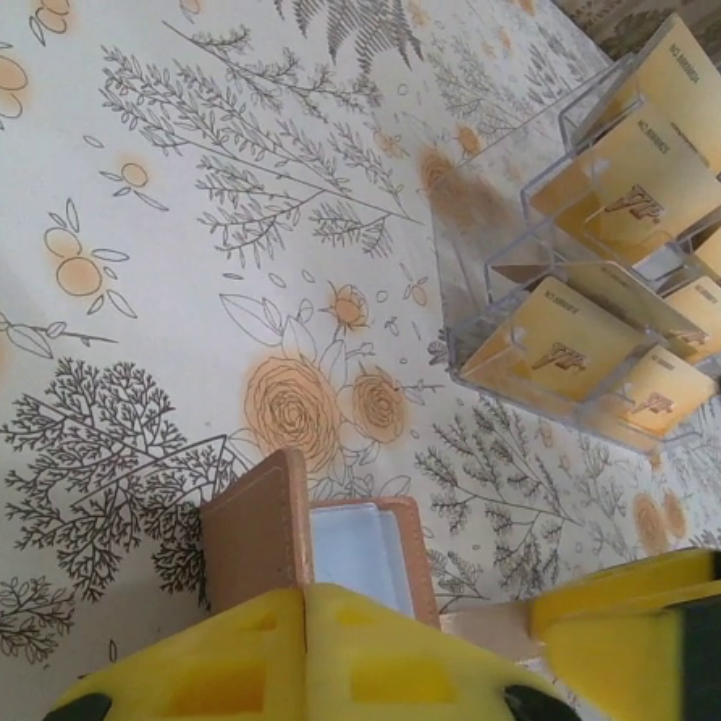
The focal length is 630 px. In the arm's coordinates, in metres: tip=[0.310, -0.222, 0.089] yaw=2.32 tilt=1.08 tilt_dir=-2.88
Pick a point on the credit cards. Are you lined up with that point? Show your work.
Credit cards: pixel (629, 243)
Going straight down, the gripper lands at: (100, 644)
Gap right in the picture ≈ 0.206 m
Gap up in the picture ≈ 0.174 m
Picture right, in the arm's axes = (cos(yaw), sin(yaw)) = (cos(2.32), sin(2.32)) = (-0.681, 0.732)
Picture up, in the arm's axes = (-sin(yaw), cos(yaw)) = (-0.732, -0.681)
Move = gap right × picture right + gap up × picture up = 0.206 × (-0.681, 0.732) + 0.174 × (-0.732, -0.681) = (-0.268, 0.032) m
Goal = tip + move = (0.310, -0.222) + (-0.268, 0.032) = (0.042, -0.190) m
Length of the move = √((-0.268)² + 0.032²) = 0.270 m
Lined up (within 0.02 m)? 0.270 ≥ 0.02, so no
